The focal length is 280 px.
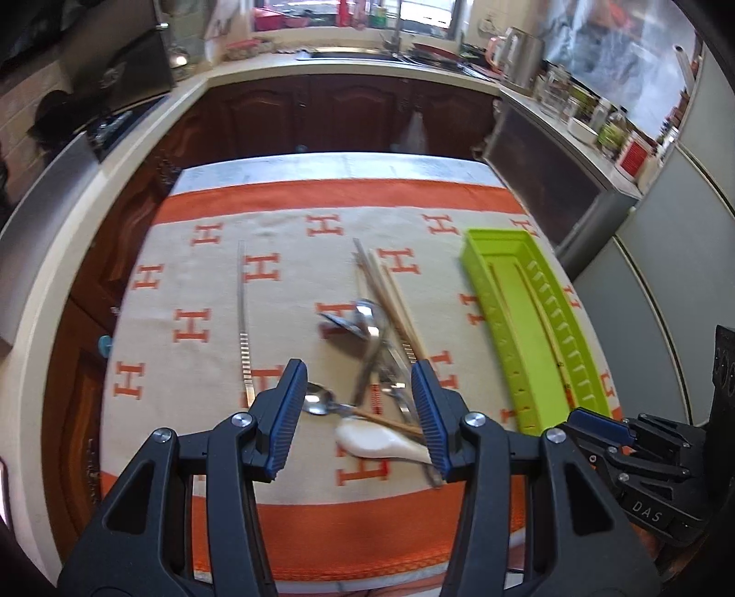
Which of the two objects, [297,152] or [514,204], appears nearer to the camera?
[514,204]

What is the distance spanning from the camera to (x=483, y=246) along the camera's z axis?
37.0 centimetres

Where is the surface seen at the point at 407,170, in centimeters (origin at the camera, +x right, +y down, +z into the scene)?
(9.1, -22.4, 50.2)

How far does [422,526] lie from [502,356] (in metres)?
0.202

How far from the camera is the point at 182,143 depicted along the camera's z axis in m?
0.591

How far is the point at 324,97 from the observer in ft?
2.644

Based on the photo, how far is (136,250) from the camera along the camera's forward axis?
42.6 cm

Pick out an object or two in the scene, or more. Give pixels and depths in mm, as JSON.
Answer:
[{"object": "small metal spoon", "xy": [319, 400], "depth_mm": 252}]

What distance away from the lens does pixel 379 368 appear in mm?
276

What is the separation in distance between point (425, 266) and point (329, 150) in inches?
32.48

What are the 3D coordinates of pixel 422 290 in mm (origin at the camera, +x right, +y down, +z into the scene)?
(76, 3, 340)

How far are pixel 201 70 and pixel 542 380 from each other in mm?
1314

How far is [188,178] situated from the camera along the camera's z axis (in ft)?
1.484

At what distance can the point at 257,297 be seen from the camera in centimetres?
31.4

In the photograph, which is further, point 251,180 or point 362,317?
point 251,180

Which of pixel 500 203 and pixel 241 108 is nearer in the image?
pixel 500 203

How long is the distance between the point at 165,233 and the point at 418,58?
3.862 feet

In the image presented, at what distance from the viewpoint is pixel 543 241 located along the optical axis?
42.5 cm
